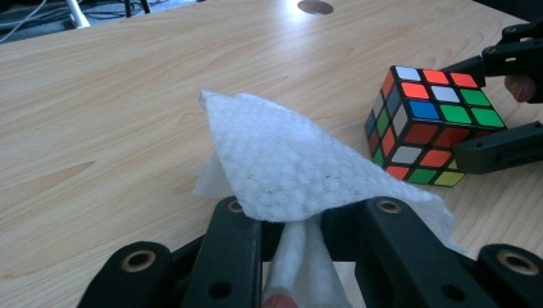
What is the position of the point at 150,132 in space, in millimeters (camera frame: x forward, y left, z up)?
(208, 91, 16)

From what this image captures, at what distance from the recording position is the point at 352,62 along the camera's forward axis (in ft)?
0.955

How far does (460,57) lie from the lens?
0.316m

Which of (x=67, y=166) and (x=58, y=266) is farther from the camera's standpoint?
(x=67, y=166)

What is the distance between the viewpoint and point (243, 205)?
7.7cm

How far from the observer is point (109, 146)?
0.643ft

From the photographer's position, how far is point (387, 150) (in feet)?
0.589

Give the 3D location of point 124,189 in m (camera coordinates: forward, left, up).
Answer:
(0.175, 0.093, -0.022)

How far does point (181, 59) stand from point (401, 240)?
0.267m

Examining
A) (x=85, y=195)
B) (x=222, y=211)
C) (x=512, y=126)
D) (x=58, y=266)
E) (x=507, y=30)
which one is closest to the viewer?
(x=222, y=211)

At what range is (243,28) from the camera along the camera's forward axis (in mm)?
323

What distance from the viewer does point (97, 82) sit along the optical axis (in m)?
0.242

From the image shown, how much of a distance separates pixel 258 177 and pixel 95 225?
0.127 m

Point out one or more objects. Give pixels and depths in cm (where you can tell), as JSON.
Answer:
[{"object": "crumpled white wipe", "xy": [288, 159]}, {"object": "cube", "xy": [437, 122], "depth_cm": 15.2}]

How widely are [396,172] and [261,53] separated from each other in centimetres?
18.3

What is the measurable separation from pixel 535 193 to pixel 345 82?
6.57 inches

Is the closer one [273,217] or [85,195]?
[273,217]

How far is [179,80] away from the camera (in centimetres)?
25.2
